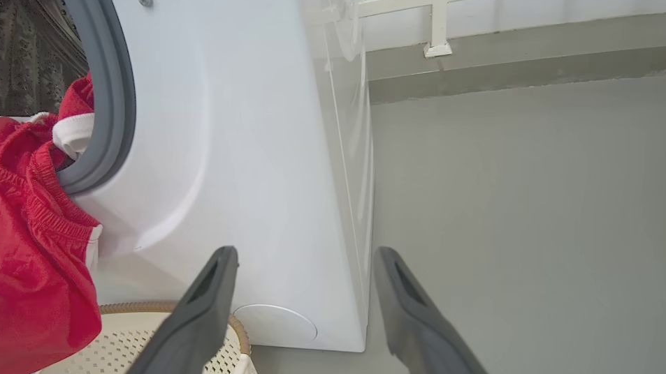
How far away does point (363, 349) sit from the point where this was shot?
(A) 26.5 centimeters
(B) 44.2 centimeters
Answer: B
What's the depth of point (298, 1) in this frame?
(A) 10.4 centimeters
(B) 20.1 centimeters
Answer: B
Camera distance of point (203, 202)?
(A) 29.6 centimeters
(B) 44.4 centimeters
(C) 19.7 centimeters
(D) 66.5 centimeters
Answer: A
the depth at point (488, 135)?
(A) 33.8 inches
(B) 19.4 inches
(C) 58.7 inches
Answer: A
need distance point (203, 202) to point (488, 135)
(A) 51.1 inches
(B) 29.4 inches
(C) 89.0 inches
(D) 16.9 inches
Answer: B
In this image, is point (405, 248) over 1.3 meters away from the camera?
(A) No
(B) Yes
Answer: A
